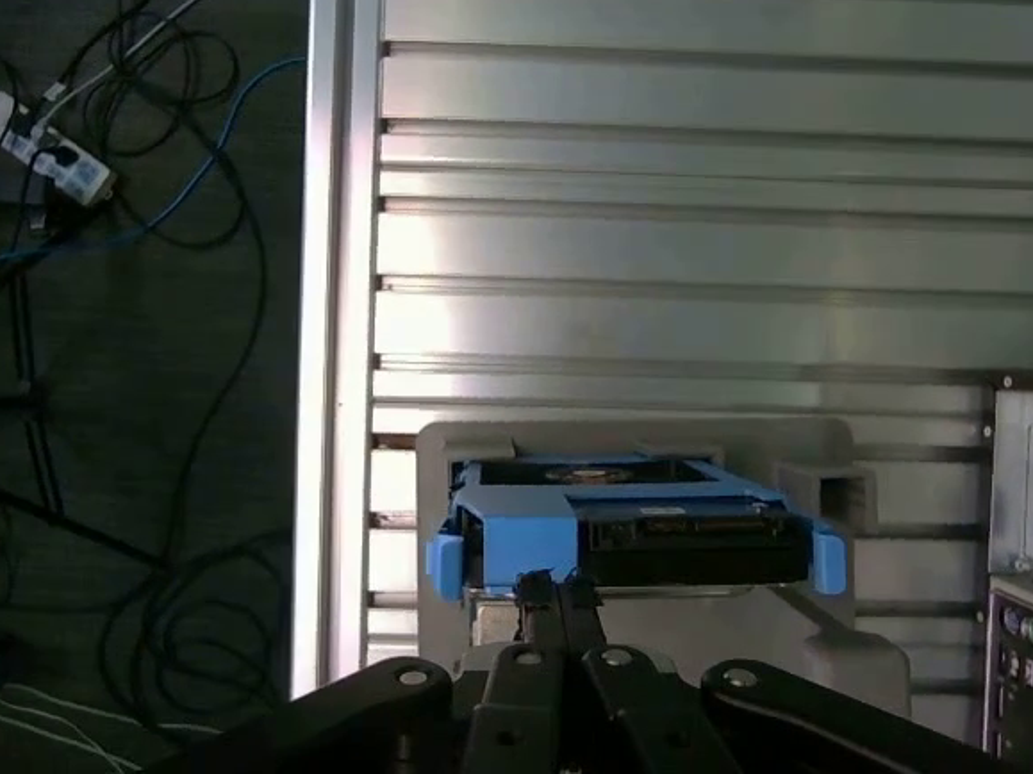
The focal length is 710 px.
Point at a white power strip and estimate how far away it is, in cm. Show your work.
Location: (86, 181)
Opposite edges: (34, 169), (60, 133)
Size in pixels = √((60 − 34)² + (169 − 133)²) = 44 px
True size ≈ 7.3 cm
Distance = focal length × true size ÷ size in pixels = 710 × 7.3 ÷ 44 = 117.8 cm
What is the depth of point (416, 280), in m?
0.357
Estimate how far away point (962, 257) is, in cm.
36.0
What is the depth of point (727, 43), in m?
0.359
